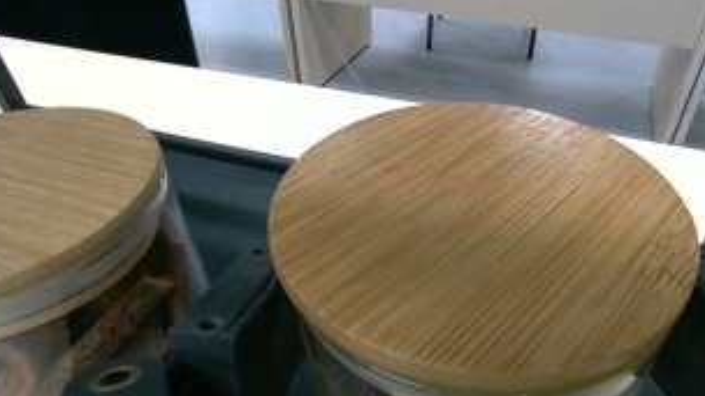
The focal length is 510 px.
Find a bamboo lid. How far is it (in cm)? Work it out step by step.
Location: (483, 237)
Opposite edges: (272, 252), (696, 252)
Apparent size = 696 - 272 = 424 px
True size ~ 5.4 cm
Depth = focal length * true size / apparent size = 510 * 5.4 / 424 = 6.5 cm
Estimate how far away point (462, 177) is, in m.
0.07
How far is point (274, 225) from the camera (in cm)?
6.5
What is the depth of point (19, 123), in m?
0.12
